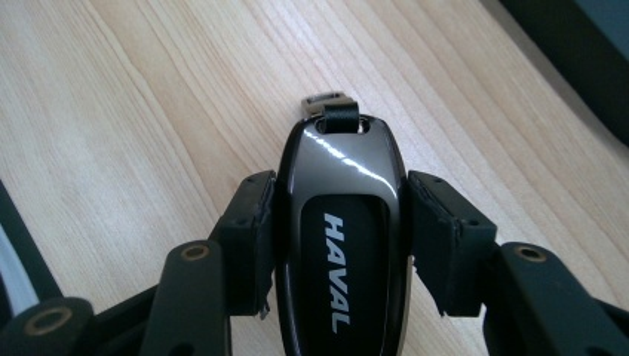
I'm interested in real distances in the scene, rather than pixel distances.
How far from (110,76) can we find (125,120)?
0.086ft

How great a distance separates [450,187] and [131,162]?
0.495 ft

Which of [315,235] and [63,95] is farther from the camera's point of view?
[63,95]

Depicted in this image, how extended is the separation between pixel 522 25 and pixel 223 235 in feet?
0.588

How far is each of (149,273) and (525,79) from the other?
210 mm

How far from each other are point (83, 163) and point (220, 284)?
0.148 m

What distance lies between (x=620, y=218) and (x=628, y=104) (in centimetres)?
5.3

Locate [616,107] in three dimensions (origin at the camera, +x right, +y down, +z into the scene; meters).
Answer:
(0.138, -0.032, 0.146)

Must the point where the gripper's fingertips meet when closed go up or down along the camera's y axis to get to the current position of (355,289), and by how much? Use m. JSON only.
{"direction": "down", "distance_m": 0.023}

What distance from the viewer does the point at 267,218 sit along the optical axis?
0.082 m

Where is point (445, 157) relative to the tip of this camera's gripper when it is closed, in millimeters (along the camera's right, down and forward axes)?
(56, -16, 45)

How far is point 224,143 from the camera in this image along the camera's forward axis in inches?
6.40

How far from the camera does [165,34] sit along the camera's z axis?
0.170 metres

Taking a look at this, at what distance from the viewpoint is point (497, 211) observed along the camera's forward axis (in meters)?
0.154

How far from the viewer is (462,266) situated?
0.231ft

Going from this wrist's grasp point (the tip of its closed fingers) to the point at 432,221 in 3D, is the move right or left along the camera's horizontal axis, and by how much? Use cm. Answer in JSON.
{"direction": "right", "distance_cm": 2.0}

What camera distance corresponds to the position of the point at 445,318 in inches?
5.90

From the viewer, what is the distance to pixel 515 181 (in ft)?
0.510

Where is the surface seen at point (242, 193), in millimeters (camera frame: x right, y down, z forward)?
(-19, 4, 86)

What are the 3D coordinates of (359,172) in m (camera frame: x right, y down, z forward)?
(0.013, -0.001, 0.088)

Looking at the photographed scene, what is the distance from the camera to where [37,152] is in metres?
0.166

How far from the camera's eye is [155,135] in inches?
6.47

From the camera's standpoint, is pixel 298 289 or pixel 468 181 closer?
pixel 298 289

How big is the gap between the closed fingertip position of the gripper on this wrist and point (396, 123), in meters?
0.067
